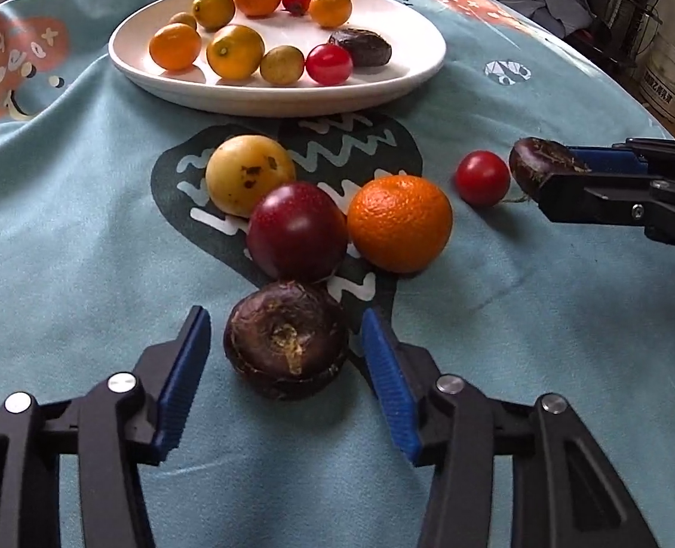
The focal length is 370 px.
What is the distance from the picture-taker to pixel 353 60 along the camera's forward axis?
0.716ft

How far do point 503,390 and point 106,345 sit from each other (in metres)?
0.16

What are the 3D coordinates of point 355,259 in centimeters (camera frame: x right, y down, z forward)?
(0.8, -0.6, 16.1)

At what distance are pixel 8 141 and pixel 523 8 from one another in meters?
1.21

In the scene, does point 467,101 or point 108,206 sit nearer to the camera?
point 108,206

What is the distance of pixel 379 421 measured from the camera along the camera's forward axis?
12.6 centimetres

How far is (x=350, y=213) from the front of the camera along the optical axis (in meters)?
0.15

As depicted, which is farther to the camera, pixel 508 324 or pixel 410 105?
pixel 410 105

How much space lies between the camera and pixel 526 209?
7.66 inches

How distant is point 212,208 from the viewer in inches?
6.28

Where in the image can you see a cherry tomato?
(482, 178)

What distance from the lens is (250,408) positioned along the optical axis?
12.2cm

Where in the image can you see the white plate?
[417,68]

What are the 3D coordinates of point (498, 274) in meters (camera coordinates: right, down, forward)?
(0.079, 0.003, 0.168)

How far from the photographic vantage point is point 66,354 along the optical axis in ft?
0.37

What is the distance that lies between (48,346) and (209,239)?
8.5 cm

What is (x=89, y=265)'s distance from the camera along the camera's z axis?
0.430ft

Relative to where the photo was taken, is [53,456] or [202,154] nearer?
[53,456]

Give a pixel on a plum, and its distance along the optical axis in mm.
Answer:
(297, 232), 127 mm

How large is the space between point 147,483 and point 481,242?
17.8 centimetres
